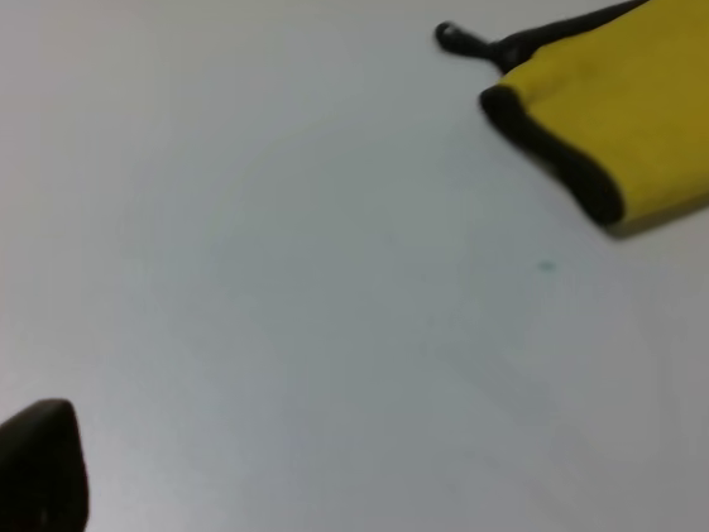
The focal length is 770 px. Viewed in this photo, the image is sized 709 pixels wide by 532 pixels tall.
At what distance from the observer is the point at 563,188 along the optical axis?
1.386 feet

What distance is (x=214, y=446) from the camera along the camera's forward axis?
33.8cm

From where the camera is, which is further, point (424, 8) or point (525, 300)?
point (424, 8)

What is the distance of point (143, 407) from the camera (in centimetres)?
35.0

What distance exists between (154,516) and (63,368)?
3.47 inches

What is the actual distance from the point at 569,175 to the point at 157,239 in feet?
0.72

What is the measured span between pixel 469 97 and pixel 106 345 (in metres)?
0.26

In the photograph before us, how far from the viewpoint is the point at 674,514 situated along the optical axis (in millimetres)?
313

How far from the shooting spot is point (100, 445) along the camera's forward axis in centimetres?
34.0

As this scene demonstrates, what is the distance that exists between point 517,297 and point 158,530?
194 millimetres

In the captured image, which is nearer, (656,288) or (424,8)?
(656,288)

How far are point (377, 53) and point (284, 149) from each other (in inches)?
4.01

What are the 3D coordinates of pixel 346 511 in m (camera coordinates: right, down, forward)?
(-0.003, 0.100, 0.319)

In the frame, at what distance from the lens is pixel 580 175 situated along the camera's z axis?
0.40m

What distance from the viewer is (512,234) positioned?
1.328 ft

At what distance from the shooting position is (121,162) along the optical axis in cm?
44.3

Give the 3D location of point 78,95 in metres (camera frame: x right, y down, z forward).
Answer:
(-0.170, -0.105, 0.477)

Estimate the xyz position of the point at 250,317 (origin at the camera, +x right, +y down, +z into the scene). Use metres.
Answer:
(-0.051, 0.025, 0.377)

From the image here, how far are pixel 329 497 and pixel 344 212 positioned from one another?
0.16 meters

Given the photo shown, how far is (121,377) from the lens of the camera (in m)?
0.36
